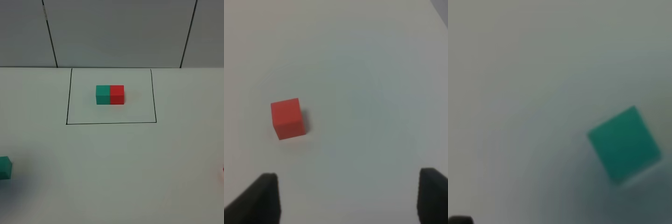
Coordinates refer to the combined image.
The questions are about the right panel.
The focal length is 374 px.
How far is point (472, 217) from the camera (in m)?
0.346
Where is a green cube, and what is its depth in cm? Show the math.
Location: (624, 143)
Endpoints: (609, 119), (640, 173)
Size in the image = sqrt((640 - 609)^2 + (173 - 119)^2) = 62 px
Physical size ≈ 5.7 cm
Depth = focal length * physical size / size in the image = 374 * 5.7 / 62 = 34.4 cm
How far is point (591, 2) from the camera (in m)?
0.372
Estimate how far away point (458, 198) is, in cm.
35.0
